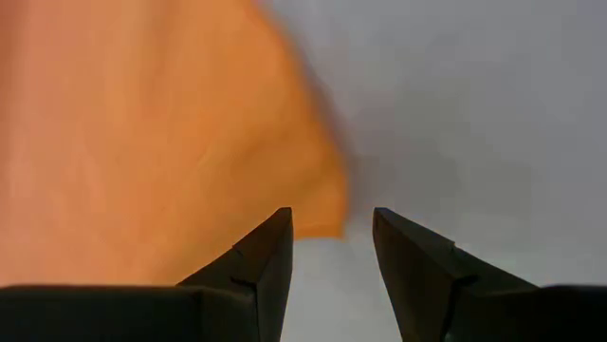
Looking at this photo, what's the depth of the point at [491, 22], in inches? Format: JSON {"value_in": 4.6}
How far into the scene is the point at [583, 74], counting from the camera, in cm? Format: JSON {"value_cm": 11.3}
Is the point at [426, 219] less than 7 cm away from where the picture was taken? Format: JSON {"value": false}
